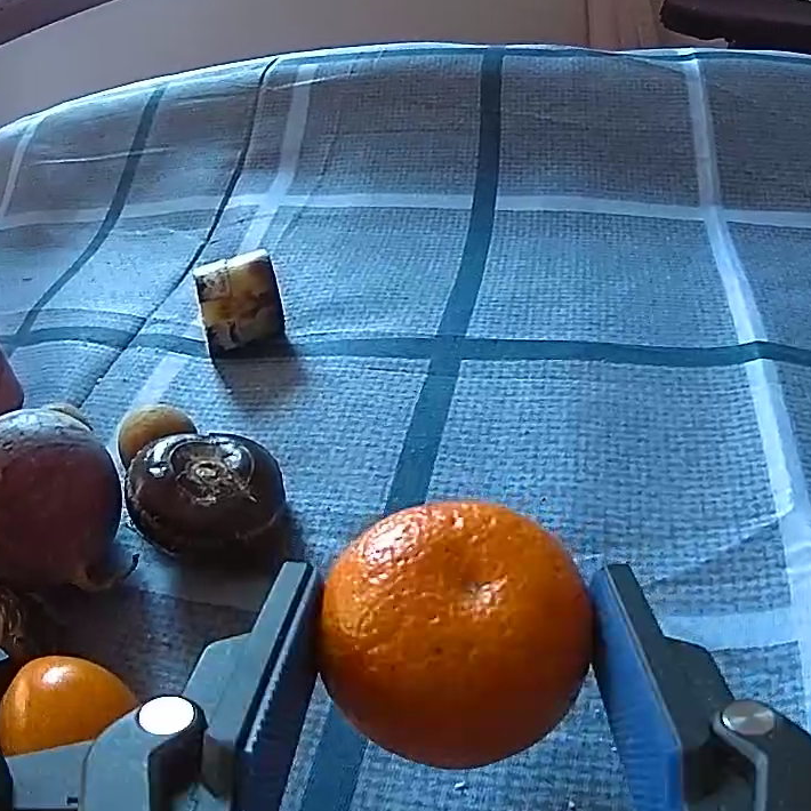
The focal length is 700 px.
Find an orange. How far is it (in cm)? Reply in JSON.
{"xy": [458, 625], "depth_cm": 9.9}
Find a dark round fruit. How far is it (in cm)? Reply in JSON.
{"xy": [199, 491], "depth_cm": 16.4}
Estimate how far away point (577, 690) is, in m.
0.10
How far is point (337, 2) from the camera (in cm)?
137.4
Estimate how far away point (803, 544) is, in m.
0.16
